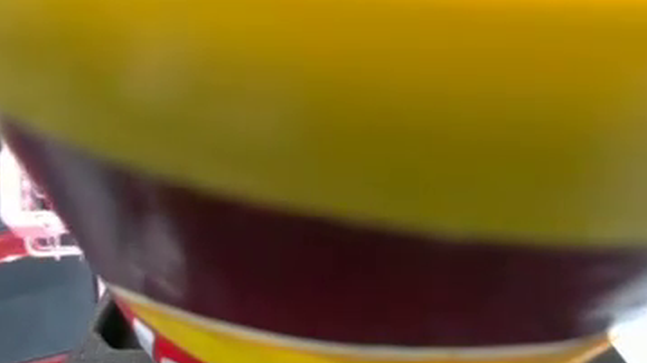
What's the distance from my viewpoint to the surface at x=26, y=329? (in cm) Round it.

It's 102 centimetres away.

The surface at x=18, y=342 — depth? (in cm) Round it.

Its depth is about 101 centimetres.

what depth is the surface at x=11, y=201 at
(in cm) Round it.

Somewhere near 50 centimetres.

